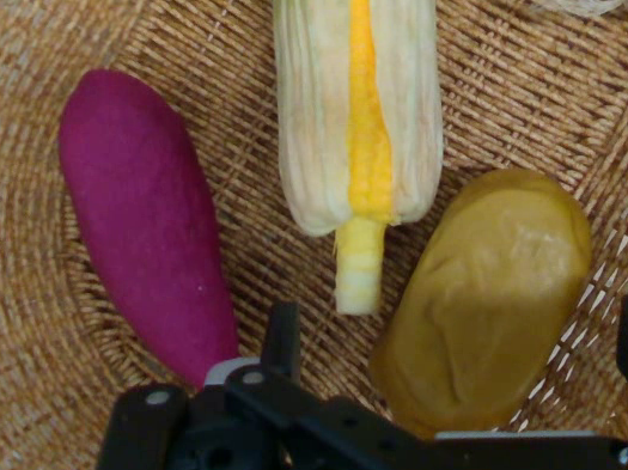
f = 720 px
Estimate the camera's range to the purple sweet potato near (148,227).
roughly 23.8 centimeters
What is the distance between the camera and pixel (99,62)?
roughly 28.3 centimeters
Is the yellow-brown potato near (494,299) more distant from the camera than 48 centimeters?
nope
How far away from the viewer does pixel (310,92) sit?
roughly 22.7 centimeters
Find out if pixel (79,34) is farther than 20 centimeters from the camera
yep
